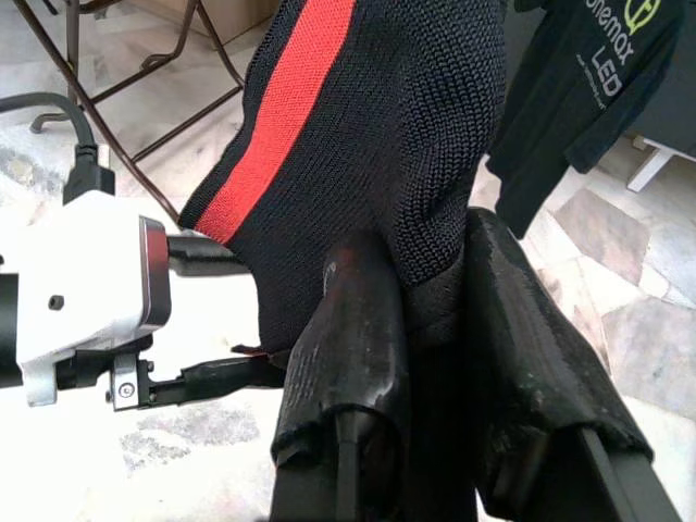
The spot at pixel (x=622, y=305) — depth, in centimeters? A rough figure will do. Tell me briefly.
111 cm or so.
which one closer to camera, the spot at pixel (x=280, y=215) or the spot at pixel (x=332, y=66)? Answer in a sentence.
The spot at pixel (x=332, y=66) is closer to the camera.
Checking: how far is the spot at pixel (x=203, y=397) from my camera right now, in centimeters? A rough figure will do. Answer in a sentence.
It's 20 cm away.
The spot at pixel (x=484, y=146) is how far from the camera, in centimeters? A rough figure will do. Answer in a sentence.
It's about 7 cm away.
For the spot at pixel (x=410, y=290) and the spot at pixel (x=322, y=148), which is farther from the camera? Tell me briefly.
Probably the spot at pixel (x=322, y=148).
